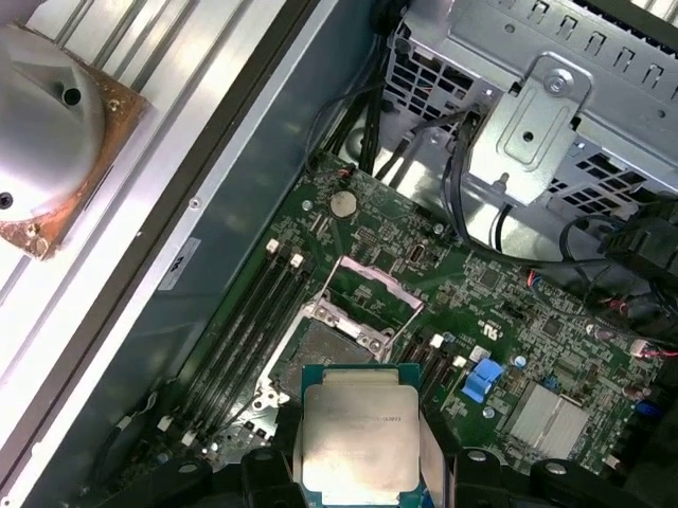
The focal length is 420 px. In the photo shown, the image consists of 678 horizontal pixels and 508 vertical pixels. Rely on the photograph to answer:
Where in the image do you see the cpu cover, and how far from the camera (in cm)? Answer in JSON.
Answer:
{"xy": [389, 280], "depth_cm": 30.6}

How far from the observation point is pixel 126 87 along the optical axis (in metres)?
0.339

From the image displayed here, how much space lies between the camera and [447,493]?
10.4cm

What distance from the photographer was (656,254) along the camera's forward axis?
0.785ft

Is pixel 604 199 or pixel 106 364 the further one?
pixel 604 199

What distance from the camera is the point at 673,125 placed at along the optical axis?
238 mm

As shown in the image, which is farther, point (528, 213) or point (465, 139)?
point (528, 213)

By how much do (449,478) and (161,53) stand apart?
14.93 inches

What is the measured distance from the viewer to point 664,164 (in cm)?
23.9

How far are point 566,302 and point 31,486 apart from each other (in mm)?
333

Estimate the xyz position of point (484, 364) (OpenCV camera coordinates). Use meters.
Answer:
(0.108, 0.077, 0.305)

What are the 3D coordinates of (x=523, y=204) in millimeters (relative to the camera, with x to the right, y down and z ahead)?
(107, -31, 239)

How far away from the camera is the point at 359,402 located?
0.153 m

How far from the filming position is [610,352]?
1.017 feet

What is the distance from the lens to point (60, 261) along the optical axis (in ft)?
1.119

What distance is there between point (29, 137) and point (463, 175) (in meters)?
0.284

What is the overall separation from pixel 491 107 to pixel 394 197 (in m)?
0.093

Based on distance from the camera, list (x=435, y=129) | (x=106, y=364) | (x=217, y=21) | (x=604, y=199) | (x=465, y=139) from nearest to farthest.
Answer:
(x=106, y=364) → (x=465, y=139) → (x=604, y=199) → (x=435, y=129) → (x=217, y=21)
